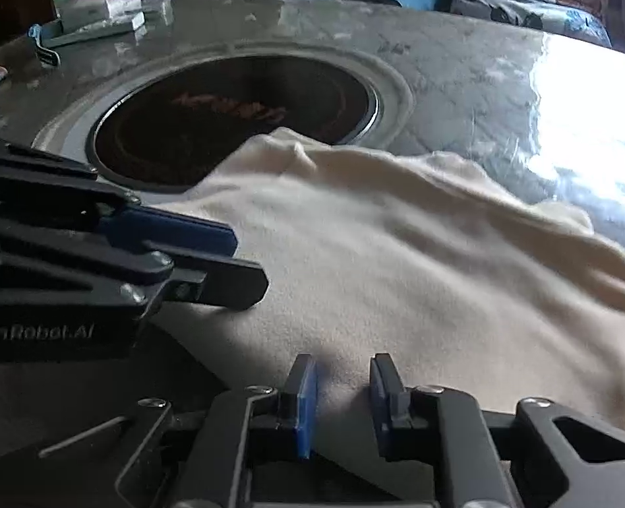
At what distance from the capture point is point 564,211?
8.97 inches

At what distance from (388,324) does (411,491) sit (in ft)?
0.23

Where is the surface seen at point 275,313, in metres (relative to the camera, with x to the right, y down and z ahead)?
(-0.015, 0.023, 0.189)

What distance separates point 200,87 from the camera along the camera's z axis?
0.44 m

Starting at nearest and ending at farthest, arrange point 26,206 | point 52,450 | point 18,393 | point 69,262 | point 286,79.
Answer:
point 52,450, point 69,262, point 26,206, point 18,393, point 286,79

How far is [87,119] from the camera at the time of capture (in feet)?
1.35

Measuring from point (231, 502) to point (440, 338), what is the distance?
0.13m

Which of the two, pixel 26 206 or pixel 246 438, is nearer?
pixel 246 438

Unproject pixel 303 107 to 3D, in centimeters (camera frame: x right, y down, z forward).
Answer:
(-0.8, -11.8, 38.4)

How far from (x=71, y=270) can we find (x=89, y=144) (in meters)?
0.29

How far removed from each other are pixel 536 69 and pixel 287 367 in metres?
0.42

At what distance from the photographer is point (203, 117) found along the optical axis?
388 mm

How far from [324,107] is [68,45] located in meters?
0.47

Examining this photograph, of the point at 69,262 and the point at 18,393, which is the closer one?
the point at 69,262

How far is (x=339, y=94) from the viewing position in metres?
0.39

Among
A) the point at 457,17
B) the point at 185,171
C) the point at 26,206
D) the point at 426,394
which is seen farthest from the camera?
the point at 457,17

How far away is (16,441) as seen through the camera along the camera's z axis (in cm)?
17.7

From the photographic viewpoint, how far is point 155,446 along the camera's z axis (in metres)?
0.08

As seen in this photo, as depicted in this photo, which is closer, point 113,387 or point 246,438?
point 246,438

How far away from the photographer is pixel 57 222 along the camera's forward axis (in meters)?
0.17

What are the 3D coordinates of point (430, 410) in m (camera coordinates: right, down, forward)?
(0.023, 0.031, 0.093)

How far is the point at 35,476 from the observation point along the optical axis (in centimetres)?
5.9

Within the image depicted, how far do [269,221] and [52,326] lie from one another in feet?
0.44
